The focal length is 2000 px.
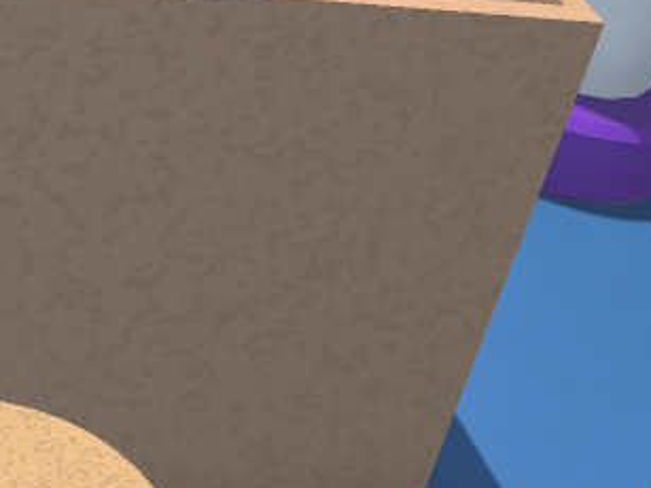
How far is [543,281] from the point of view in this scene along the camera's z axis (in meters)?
0.711

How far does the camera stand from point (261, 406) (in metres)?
0.516

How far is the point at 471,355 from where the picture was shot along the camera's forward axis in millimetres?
533

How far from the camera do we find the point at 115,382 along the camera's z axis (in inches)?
19.43

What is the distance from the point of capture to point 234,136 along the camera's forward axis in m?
0.461

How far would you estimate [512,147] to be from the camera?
494 millimetres

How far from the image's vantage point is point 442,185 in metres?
0.493

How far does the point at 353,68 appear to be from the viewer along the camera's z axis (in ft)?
1.516
